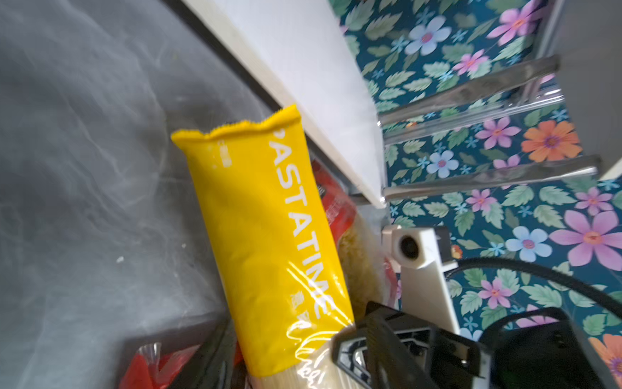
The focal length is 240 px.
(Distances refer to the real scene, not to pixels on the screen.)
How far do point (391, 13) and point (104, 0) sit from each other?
1.611 ft

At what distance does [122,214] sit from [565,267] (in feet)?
2.912

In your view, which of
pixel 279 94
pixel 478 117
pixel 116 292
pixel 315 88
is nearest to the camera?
pixel 116 292

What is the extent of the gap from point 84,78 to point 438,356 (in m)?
0.297

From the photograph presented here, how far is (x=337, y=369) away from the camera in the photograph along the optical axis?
155mm

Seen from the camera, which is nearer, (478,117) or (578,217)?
(578,217)

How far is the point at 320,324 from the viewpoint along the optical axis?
15.4 cm

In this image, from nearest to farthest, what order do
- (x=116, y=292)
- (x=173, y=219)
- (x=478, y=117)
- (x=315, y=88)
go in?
(x=116, y=292)
(x=173, y=219)
(x=315, y=88)
(x=478, y=117)

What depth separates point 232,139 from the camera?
0.141 meters

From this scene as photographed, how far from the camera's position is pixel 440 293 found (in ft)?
0.656

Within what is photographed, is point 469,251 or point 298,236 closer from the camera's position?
point 298,236

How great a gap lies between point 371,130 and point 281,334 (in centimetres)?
37.4

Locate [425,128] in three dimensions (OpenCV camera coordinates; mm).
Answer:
(395, -212, 831)

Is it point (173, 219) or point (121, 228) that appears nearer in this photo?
point (121, 228)

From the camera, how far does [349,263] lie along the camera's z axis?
0.840 ft

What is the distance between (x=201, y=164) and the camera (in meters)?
0.138

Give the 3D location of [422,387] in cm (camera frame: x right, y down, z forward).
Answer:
(3.0, 4.8, 6.3)

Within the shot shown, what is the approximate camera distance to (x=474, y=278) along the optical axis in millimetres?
696

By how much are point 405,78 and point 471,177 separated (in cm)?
37.3

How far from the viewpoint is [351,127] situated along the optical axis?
34.0 cm

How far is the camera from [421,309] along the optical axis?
0.702 feet

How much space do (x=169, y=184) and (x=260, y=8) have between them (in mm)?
143

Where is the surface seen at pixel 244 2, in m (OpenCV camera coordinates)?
(-0.047, -0.127, 0.166)
